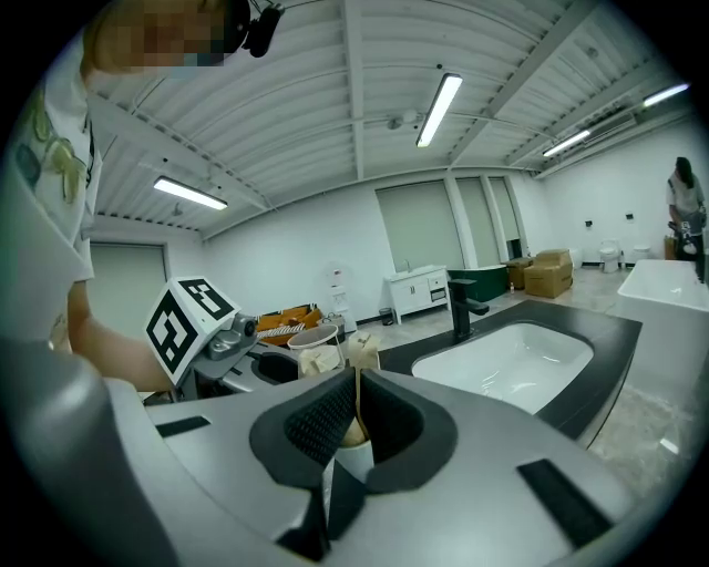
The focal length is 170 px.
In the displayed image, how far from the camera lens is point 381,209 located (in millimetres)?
3339

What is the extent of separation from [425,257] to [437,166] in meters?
2.03

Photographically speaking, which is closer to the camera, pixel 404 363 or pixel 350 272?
pixel 404 363

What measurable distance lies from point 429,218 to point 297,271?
121.12 inches

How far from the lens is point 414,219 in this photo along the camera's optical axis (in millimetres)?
3374

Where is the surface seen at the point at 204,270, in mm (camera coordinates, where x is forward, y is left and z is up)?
(3214, 3680, 382)

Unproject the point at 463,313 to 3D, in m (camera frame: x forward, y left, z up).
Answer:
(0.472, -0.335, -0.086)

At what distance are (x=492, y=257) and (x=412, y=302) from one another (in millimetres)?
2580

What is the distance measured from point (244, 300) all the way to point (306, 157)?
3262 millimetres

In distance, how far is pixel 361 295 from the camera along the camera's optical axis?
341.8 centimetres

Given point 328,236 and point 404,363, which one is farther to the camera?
point 328,236

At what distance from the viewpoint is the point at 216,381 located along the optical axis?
0.11 metres

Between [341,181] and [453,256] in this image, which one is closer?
[341,181]

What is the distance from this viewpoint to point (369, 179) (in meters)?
3.17

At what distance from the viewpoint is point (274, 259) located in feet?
11.08

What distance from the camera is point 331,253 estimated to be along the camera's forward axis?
10.967ft

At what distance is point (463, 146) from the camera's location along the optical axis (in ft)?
7.66
